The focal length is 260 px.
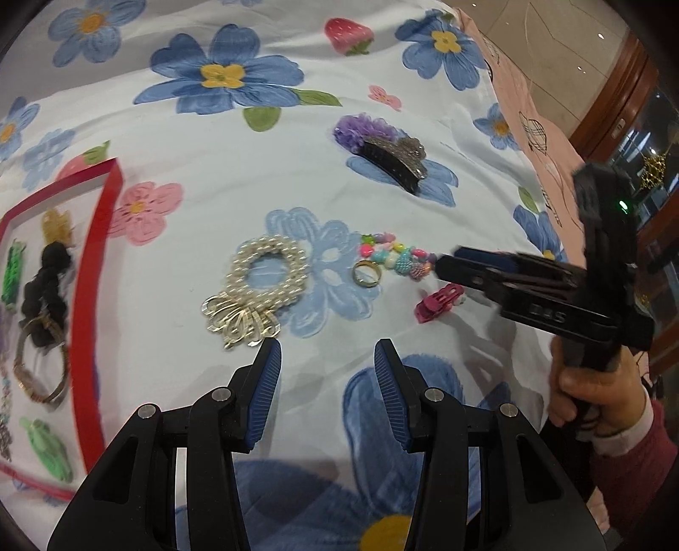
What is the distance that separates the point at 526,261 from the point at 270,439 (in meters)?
0.229

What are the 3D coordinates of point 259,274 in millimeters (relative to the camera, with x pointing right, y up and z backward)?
(-49, 3, -184)

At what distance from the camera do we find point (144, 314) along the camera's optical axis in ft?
0.485

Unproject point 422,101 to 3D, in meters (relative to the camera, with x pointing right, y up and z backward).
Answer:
(0.212, 0.395, -0.456)

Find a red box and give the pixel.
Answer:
(91,296)

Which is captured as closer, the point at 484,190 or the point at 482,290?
the point at 482,290

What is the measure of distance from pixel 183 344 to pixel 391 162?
28.0cm

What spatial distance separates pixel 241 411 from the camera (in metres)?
0.071

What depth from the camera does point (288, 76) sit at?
0.360m

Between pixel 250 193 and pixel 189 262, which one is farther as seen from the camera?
pixel 250 193

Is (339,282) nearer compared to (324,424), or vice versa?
(324,424)

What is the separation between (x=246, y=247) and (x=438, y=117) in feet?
1.762

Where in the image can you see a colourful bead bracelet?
(395, 252)

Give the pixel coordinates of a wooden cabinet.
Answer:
(615, 97)

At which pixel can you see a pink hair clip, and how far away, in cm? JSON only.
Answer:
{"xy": [439, 303], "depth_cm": 20.1}

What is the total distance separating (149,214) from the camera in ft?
0.613

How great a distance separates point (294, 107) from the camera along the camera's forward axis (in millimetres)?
319

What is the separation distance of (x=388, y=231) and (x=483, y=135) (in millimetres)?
443

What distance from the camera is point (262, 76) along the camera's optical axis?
0.341 metres

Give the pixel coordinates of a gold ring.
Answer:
(367, 273)

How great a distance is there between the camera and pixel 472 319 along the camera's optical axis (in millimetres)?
203

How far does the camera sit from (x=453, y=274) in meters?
0.177

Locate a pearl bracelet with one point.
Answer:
(267, 275)
